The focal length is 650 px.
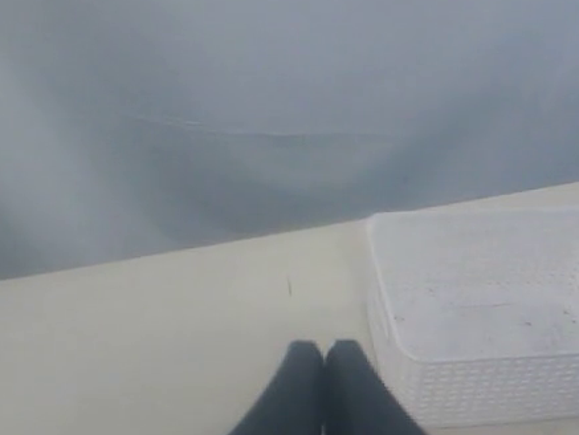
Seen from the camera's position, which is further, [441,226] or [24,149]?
[24,149]

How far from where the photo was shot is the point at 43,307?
569 mm

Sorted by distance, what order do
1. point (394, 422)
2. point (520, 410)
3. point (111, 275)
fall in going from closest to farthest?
point (394, 422)
point (520, 410)
point (111, 275)

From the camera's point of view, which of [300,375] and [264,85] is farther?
[264,85]

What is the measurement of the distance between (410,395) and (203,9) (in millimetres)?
414

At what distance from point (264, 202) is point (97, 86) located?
0.780 feet

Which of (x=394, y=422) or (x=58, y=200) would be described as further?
(x=58, y=200)

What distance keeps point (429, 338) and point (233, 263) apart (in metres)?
0.196

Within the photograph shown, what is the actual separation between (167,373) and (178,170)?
0.286 metres

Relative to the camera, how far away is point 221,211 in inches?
31.02

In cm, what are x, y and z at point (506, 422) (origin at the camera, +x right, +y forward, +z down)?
(16.0, 47.3, 15.1)

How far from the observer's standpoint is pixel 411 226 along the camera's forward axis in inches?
20.87

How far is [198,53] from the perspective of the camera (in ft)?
2.186

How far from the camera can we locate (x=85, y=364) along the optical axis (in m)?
0.521

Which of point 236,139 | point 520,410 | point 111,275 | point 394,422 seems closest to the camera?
point 394,422

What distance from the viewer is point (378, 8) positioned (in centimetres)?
69.4

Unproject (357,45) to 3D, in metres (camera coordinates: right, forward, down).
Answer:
(0.074, 0.713, -0.187)

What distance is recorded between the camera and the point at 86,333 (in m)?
0.546

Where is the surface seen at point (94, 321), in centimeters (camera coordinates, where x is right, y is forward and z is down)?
(-16.2, 55.6, 8.7)

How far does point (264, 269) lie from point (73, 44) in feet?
0.904

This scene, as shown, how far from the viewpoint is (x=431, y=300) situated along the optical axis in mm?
565

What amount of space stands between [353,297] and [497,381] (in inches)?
6.94

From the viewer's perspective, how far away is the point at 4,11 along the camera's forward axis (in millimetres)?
598
